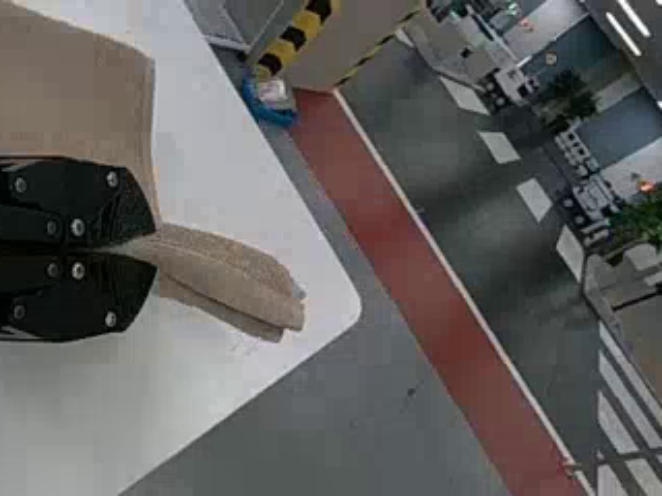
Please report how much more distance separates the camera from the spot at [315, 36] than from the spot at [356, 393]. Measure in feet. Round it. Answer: Around 2 feet, I think.
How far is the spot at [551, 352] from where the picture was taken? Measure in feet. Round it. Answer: About 12 feet from the camera.
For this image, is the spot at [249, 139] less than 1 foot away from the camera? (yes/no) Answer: no
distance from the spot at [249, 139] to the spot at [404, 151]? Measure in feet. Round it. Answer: Roughly 11 feet.
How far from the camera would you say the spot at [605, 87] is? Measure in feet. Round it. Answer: About 37 feet from the camera.
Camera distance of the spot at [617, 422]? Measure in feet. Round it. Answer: 13 feet or so.
